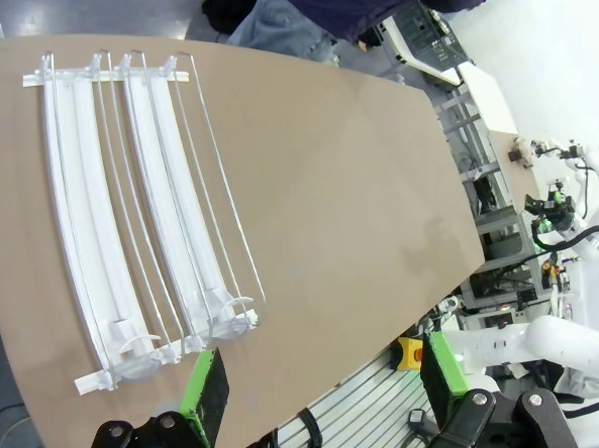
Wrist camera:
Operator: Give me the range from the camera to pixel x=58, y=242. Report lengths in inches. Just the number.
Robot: 13.2
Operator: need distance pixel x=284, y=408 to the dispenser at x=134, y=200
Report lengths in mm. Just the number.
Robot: 339
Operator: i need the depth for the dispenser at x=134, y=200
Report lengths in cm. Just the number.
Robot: 40.8
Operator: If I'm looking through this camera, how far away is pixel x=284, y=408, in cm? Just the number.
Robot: 46.6
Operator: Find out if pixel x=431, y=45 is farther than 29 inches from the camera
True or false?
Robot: True.
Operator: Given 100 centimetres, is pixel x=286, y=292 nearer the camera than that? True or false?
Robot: True.
